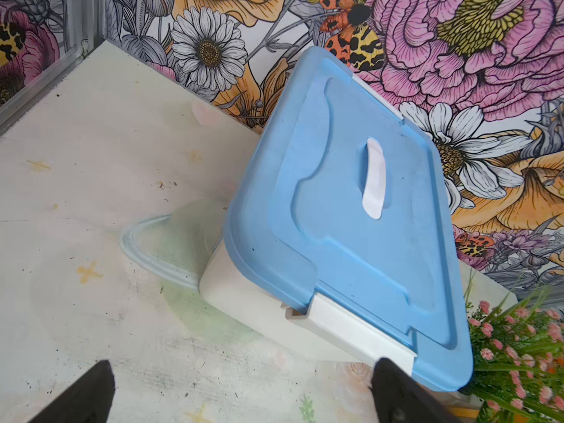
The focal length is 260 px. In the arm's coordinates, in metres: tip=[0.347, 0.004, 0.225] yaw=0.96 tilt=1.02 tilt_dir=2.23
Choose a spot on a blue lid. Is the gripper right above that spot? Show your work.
Blue lid: pixel (306, 243)
Where the gripper would land: (154, 373)
Offset right in the image ~ 0.069 m
Offset up in the image ~ 0.080 m
Image right, in the arm's axes = (cos(yaw), sin(yaw)) = (cos(0.96), sin(0.96)) = (0.574, 0.819)
Image up, in the arm's axes = (-sin(yaw), cos(yaw)) = (-0.819, 0.574)
Move = offset right * image right + offset up * image up = 0.069 * (0.574, 0.819) + 0.080 * (-0.819, 0.574) = (-0.026, 0.102) m
Goal = tip + move = (0.347, 0.004) + (-0.026, 0.102) = (0.321, 0.106) m
Length of the move = sqrt((-0.026)**2 + 0.102**2) = 0.105 m
Lined up (within 0.02 m)? 0.105 >= 0.02, so no
